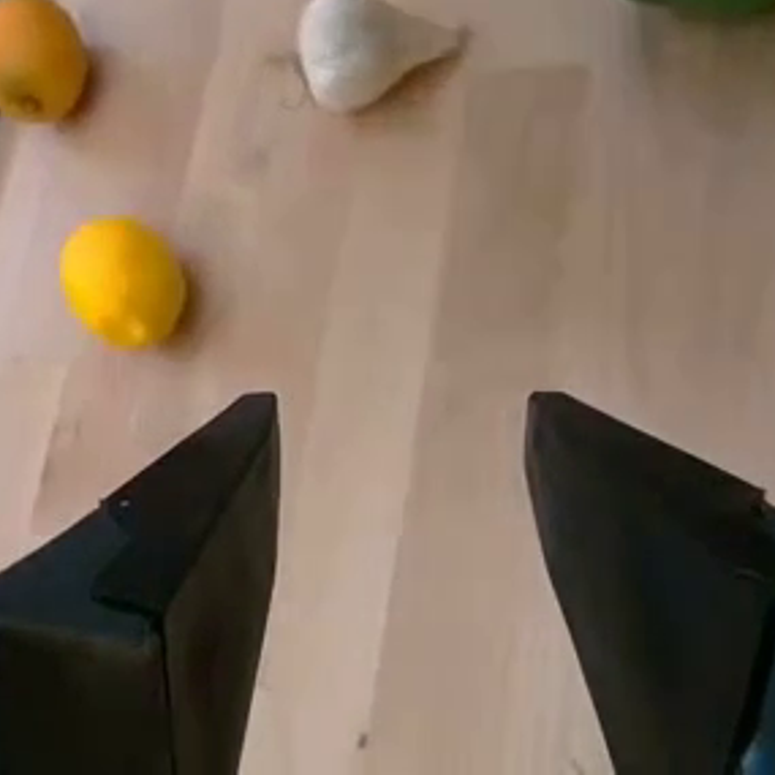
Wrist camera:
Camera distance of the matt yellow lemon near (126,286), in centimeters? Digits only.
36.9
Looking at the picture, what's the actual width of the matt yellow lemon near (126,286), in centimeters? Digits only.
6.1
